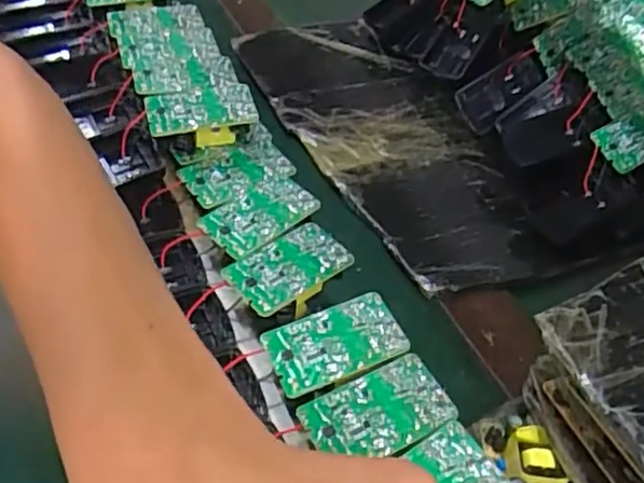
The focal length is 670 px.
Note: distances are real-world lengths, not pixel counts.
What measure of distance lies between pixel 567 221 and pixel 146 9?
33.0 cm

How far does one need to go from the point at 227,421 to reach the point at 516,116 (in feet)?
1.287

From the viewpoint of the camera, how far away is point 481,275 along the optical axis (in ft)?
1.462

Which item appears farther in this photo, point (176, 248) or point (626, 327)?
point (176, 248)

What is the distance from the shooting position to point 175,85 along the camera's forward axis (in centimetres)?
40.6

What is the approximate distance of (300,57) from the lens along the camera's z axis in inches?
24.20

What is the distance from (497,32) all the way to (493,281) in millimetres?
238

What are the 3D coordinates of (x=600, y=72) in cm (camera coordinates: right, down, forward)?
(20.8, -12.6, 49.9)

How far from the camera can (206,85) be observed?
409mm

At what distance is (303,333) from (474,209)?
0.221 m

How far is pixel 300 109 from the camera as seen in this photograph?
554 millimetres

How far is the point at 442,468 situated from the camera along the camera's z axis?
0.274 meters

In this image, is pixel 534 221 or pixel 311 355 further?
pixel 534 221

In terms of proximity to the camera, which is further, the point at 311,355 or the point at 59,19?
the point at 59,19

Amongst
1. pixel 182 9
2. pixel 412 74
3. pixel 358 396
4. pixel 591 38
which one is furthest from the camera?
pixel 412 74

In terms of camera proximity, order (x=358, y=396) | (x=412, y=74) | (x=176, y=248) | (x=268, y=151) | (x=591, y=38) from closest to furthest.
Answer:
(x=358, y=396), (x=176, y=248), (x=268, y=151), (x=591, y=38), (x=412, y=74)

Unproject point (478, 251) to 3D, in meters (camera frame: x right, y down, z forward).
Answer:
(0.107, 0.007, 0.457)

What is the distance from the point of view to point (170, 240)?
1.204ft

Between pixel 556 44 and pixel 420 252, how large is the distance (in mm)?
211

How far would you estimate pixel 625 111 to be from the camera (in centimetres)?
48.2

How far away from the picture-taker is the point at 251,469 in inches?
7.81

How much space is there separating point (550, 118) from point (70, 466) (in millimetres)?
428

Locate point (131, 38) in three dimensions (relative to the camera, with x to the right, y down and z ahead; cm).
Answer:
(-12.6, -13.4, 44.1)
